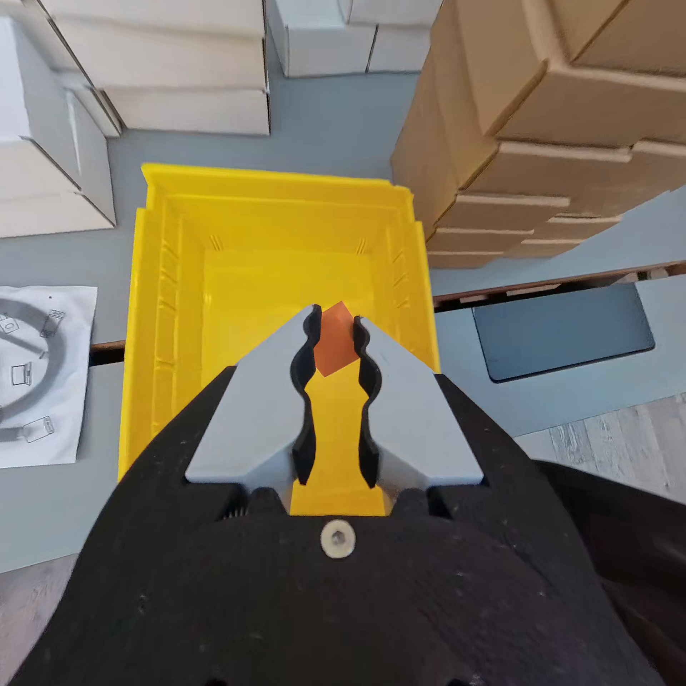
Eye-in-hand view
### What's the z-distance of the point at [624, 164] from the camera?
I'd estimate 20.3 centimetres.

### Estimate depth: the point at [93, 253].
The camera is 28.9 centimetres from the point at [93, 253].

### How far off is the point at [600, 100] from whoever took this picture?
Somewhere near 15.7 centimetres.

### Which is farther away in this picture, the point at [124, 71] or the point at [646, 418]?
The point at [646, 418], I'd say.

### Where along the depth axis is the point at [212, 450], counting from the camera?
6.9 centimetres from the camera.

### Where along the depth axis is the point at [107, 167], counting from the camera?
I'd say 29.8 centimetres.

